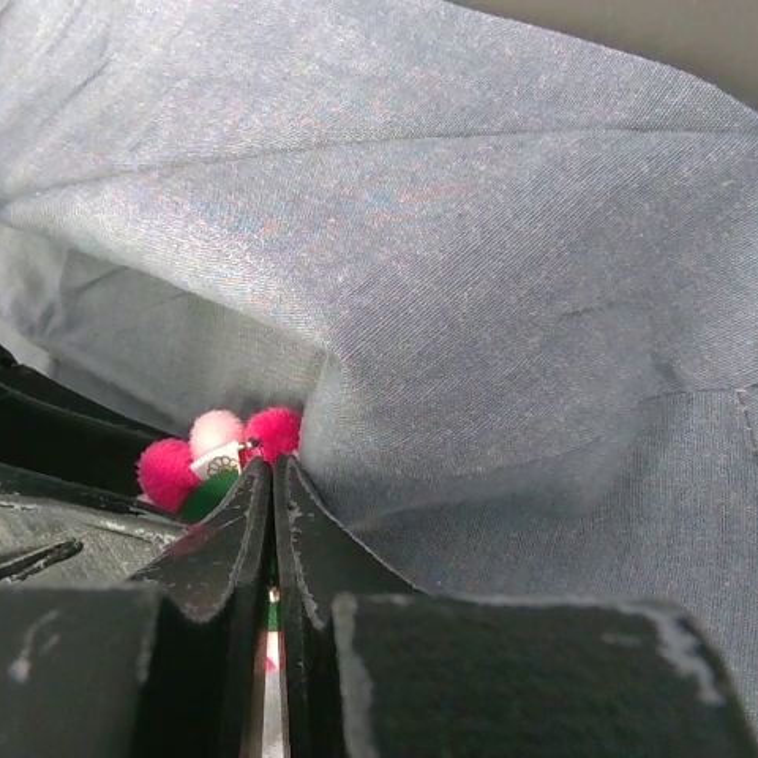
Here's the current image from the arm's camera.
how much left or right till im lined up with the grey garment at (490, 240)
right: 39 millimeters

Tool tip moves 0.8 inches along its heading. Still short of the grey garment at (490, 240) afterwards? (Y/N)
N

